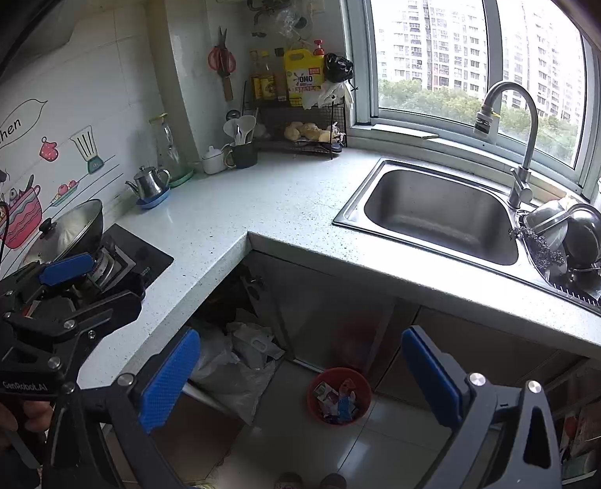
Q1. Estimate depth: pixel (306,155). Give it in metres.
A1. About 0.782 metres.

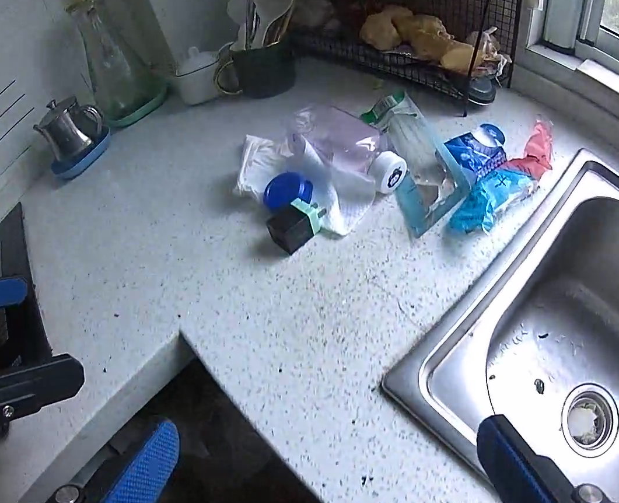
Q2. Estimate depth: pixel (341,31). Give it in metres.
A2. About 0.525 metres.

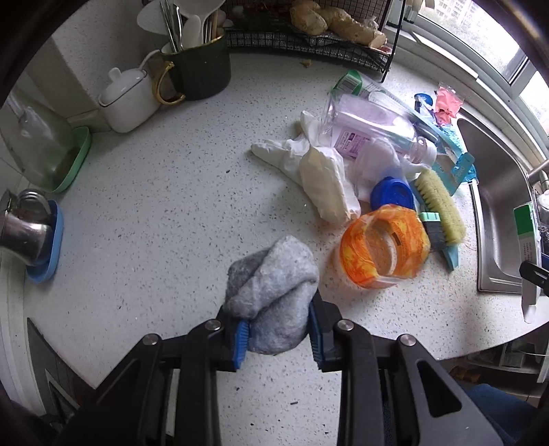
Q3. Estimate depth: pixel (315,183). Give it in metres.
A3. About 0.175 metres.

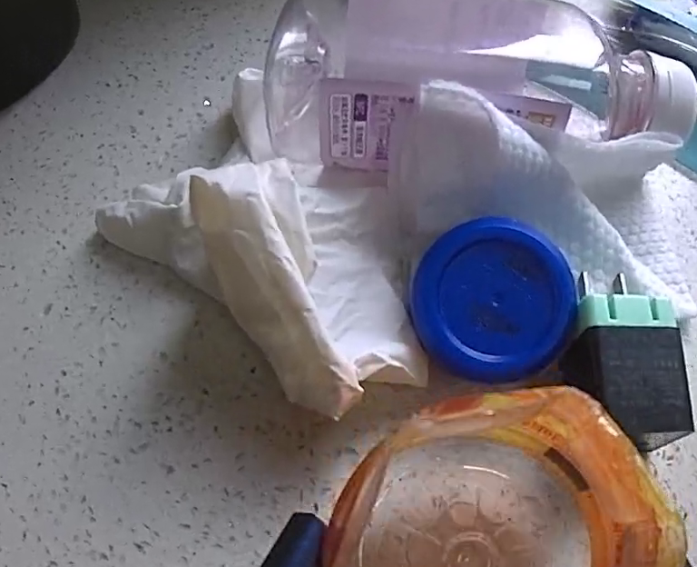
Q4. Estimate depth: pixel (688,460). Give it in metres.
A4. About 0.135 metres.

